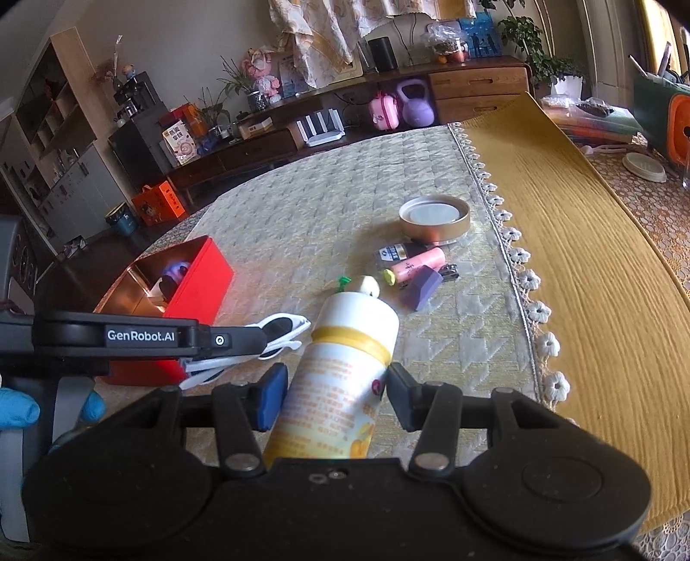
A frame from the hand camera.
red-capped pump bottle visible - No.
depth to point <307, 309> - 1.0 ft.
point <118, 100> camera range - 6.1 ft.
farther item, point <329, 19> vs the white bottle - Point <329, 19>.
